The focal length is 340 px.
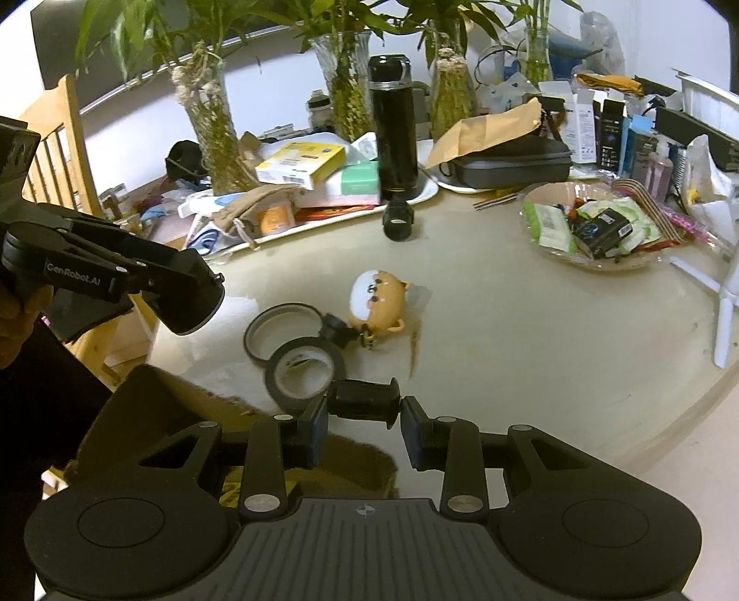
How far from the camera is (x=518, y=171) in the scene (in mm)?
467

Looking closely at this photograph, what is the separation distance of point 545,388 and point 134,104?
130.3 cm

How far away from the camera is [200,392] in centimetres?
22.9

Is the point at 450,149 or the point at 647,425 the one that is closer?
the point at 647,425

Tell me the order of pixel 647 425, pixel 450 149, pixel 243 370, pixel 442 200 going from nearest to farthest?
pixel 647 425, pixel 243 370, pixel 450 149, pixel 442 200

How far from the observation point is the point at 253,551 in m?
0.043

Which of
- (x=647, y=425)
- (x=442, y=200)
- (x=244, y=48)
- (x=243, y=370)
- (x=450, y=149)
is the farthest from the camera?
(x=244, y=48)

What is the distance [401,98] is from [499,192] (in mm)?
223

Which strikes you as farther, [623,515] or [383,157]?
[383,157]

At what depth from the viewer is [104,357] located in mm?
533

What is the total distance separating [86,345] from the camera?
0.459 meters

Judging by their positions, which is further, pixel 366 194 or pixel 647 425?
pixel 366 194

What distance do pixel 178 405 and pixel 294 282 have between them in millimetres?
213

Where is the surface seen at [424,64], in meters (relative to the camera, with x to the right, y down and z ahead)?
(0.186, -0.808, 0.859)

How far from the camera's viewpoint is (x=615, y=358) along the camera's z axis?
10.90 inches

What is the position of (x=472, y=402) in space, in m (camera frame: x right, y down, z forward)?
(0.090, 0.068, 0.277)

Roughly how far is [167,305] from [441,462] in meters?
0.209

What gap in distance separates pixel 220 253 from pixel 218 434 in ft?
1.451

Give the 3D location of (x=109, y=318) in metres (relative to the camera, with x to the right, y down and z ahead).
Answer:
(-0.483, -0.005, 0.523)

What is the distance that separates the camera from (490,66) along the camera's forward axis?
92.6 cm

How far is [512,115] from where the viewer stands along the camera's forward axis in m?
0.450

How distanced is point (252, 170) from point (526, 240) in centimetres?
44.4

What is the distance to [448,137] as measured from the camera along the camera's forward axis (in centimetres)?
48.9
